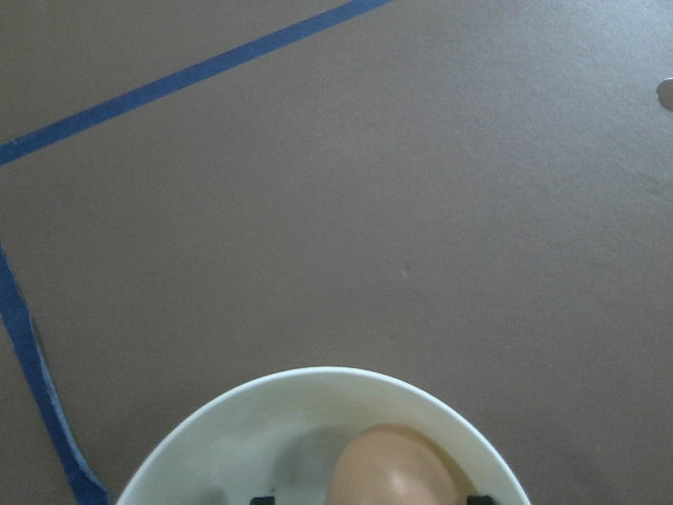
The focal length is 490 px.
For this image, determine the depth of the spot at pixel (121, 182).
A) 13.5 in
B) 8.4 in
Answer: B)
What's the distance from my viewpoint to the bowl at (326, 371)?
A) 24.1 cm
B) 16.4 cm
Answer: B)
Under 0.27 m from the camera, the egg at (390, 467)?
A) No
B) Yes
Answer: B)
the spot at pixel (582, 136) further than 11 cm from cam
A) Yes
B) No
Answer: A)
